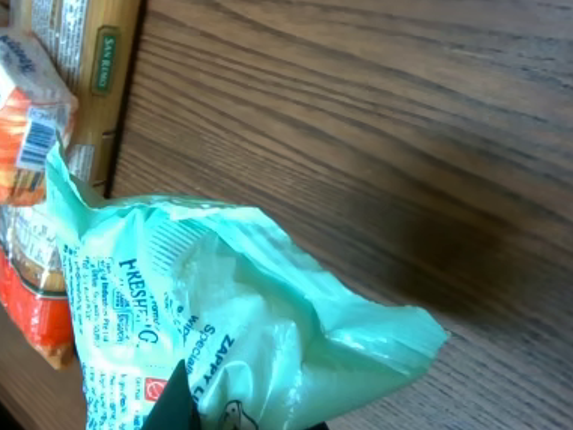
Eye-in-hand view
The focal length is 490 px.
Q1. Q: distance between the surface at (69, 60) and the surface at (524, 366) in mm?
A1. 224

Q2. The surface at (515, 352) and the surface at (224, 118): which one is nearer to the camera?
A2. surface at (515, 352)

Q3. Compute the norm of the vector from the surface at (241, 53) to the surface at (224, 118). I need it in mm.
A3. 29

